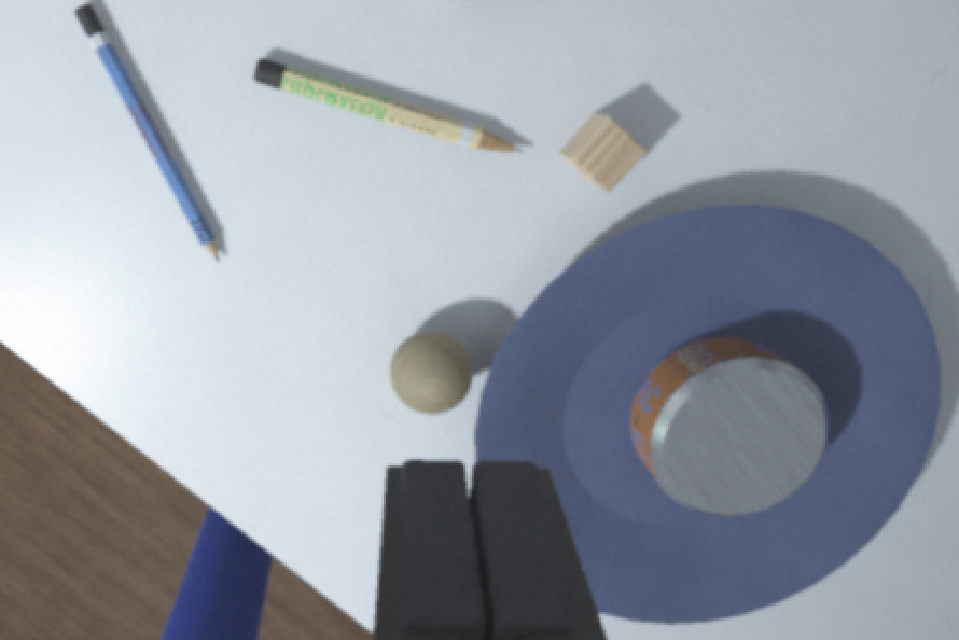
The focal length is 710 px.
Prompt: Compute the depth of the surface at (x=677, y=608) in camera coordinates. I need it in centimeters. Tell me briefly.
Response: Estimated at 38.2 cm.

Prompt: Moving forward 33 cm along where it's aimed, does the hand stay short of the pencil at (x=378, y=106)?
Response: Nope

Prompt: need to line the fingers up with the plate at (x=673, y=304), which way, left or right? Tell me briefly.
Response: From what I can see, right.

Prompt: How long is a straight line from the fingertips to the can at (x=729, y=425)? I need it in centimeters. Answer in a sentence.
Response: The fingertips are 28.1 cm from the can at (x=729, y=425).

Prompt: how far is the block at (x=602, y=151) off the gripper centerline, left or right? I need it in centimeters. Tell me briefly.
Response: Best guess: 8.0 cm right.

Prompt: Sighting down the gripper, is the pencil at (x=145, y=126) within 5 cm of that line?
Response: Nope

